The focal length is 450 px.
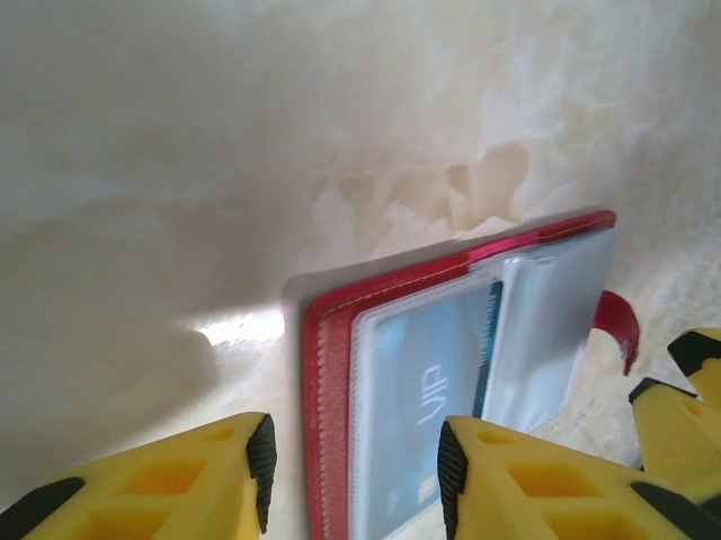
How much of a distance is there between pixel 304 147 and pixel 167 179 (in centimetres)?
2.9

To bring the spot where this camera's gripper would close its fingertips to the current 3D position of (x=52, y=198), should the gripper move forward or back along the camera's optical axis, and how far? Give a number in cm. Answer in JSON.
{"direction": "back", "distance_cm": 2.4}

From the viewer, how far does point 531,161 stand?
14.7cm

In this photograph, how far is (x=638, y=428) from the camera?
0.523 feet

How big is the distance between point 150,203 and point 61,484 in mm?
46

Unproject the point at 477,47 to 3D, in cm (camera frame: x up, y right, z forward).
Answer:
(5.9, 3.2, 11.5)

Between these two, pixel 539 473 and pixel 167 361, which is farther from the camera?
pixel 167 361

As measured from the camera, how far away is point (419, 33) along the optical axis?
10.2cm

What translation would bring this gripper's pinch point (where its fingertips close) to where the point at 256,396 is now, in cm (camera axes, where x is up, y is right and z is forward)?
(0.4, -2.5, 1.6)

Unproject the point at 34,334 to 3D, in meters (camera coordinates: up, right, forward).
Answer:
(-0.010, -0.055, 0.075)

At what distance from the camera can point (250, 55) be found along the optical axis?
0.266 ft

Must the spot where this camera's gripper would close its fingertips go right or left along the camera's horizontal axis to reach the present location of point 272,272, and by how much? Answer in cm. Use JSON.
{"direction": "left", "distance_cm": 1.9}

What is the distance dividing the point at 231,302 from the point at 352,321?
3.1 centimetres

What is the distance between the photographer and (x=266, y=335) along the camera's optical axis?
10.5 centimetres

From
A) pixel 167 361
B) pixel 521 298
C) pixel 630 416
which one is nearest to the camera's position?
pixel 167 361

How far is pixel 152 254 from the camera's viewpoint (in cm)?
8.3

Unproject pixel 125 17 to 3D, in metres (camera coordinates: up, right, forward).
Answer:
(0.040, -0.035, 0.068)

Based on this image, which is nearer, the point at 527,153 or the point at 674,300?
the point at 527,153

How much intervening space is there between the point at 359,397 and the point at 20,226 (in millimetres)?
85

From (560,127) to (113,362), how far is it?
150 millimetres

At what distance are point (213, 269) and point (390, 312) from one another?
0.047 m

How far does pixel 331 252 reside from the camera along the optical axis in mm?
109

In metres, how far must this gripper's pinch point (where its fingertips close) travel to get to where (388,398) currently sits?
0.035

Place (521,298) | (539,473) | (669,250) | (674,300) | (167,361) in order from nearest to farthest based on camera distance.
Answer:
(539,473)
(167,361)
(521,298)
(669,250)
(674,300)

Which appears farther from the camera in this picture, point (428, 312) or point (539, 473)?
point (428, 312)

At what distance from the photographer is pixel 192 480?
0.236 feet

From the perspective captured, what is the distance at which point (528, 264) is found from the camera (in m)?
0.152
